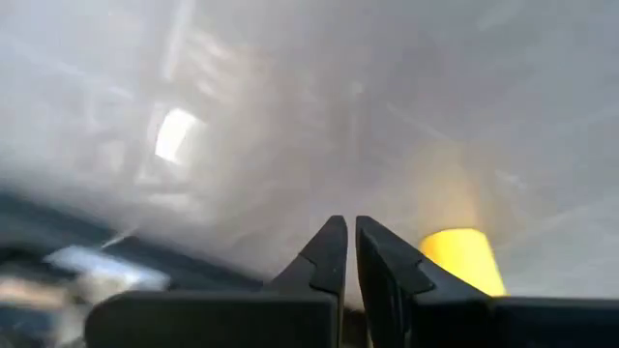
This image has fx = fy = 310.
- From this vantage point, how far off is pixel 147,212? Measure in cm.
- approximately 15.1 centimeters
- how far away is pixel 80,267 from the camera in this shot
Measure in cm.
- approximately 15.1 centimeters
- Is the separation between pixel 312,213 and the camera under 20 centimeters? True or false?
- true
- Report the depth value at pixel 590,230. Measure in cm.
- approximately 13.4 centimeters
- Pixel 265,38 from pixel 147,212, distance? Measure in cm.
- approximately 10.8 centimeters
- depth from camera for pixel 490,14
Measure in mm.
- approximately 78 millimeters
